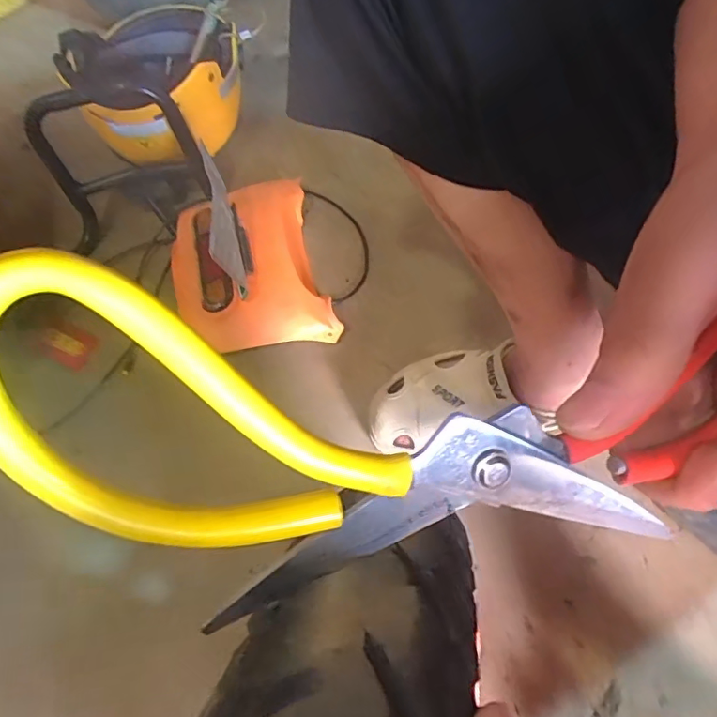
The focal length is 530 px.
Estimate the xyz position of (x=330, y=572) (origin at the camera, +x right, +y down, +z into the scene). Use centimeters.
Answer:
(-0.8, 5.9, 14.6)

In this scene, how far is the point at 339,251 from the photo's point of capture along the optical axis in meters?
0.668

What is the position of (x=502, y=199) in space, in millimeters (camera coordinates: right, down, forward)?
(85, -94, 311)

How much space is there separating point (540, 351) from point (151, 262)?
490 millimetres

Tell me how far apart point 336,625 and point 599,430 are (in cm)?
9.2

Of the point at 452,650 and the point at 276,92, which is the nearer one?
the point at 452,650

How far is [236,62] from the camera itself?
2.099 ft

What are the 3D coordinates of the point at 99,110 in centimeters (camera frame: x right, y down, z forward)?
(-28.2, -27.1, 57.5)

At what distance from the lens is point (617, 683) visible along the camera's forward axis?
44.9cm

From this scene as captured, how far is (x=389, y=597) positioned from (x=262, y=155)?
0.721 m

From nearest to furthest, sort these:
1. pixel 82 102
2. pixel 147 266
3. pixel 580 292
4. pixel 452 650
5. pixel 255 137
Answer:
pixel 452 650, pixel 580 292, pixel 82 102, pixel 147 266, pixel 255 137

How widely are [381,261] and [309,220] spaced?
11.2cm

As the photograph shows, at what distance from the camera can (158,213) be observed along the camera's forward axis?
0.684 meters

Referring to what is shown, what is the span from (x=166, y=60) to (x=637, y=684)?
87.3 centimetres

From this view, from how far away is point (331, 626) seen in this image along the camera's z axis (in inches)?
5.00

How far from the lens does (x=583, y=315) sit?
433 millimetres

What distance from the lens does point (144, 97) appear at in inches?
22.01

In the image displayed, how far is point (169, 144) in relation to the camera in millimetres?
620

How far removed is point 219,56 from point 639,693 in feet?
2.604

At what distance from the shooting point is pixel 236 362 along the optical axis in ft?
1.917

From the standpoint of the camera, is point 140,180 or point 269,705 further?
point 140,180

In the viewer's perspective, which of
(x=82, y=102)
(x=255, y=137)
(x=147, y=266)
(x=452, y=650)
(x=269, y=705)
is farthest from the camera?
(x=255, y=137)

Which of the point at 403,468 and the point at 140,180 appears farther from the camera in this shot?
the point at 140,180
